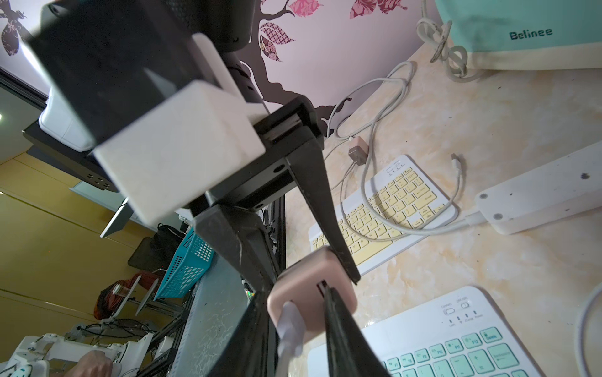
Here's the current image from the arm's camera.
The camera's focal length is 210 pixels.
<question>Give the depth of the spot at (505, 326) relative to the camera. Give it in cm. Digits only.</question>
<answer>19.2</answer>
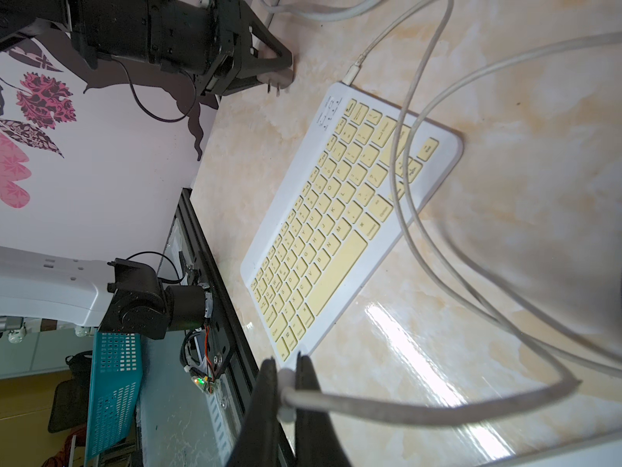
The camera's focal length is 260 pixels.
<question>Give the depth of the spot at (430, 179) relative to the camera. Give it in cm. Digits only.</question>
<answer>19.2</answer>
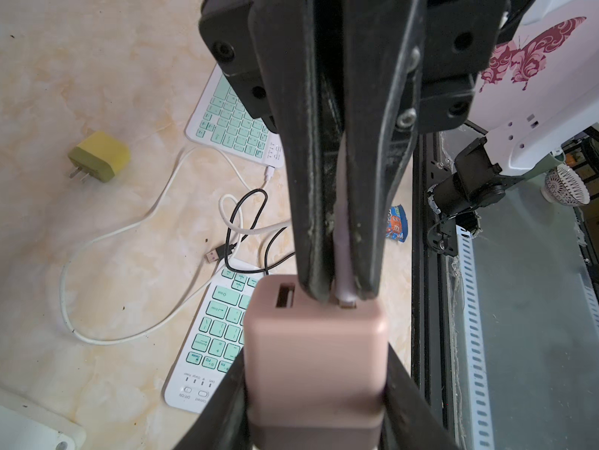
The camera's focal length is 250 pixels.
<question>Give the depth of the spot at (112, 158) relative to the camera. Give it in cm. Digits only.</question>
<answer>30.6</answer>
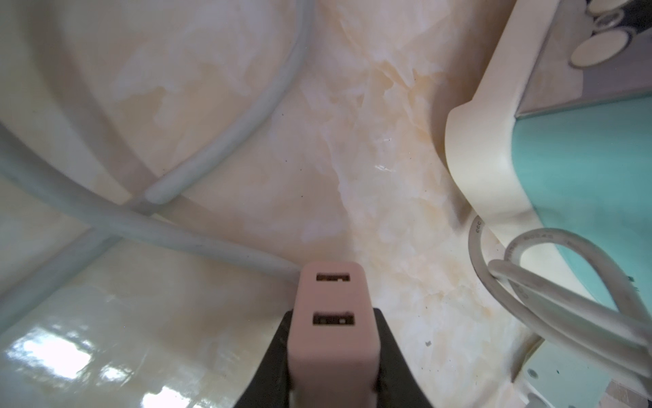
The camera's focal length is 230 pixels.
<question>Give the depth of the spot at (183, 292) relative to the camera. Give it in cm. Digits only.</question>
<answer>8.2</answer>
